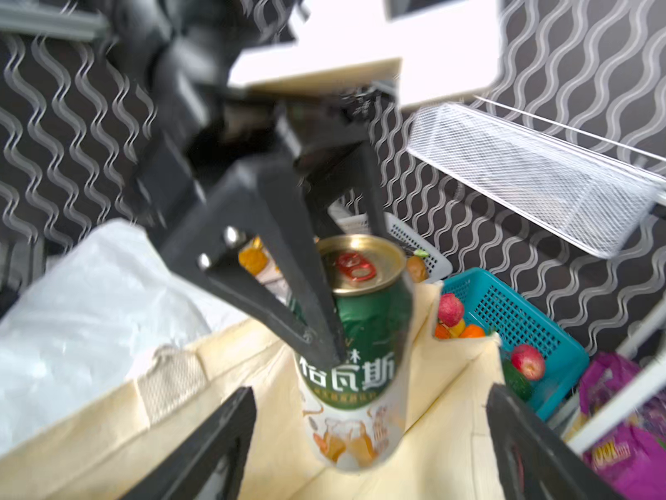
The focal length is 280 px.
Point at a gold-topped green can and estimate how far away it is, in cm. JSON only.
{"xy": [375, 324], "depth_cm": 11.7}
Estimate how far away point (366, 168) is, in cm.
15.6
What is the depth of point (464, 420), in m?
0.237
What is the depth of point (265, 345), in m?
0.242
